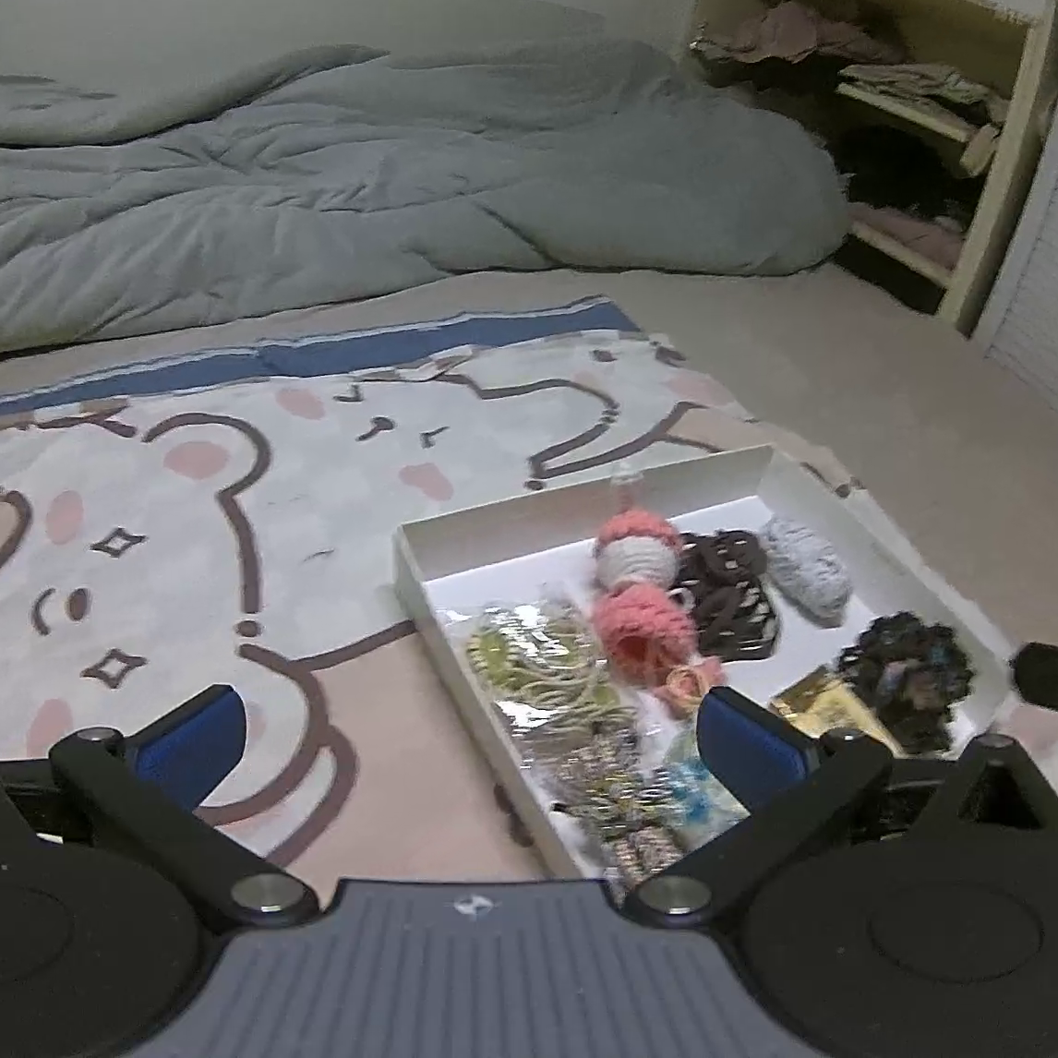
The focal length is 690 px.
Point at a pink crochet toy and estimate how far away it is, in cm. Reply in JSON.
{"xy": [644, 631], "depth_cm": 34.5}
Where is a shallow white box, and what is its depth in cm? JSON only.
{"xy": [510, 551], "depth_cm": 43.6}
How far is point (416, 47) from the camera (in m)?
1.011
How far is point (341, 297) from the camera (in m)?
0.719
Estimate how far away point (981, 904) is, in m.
0.047
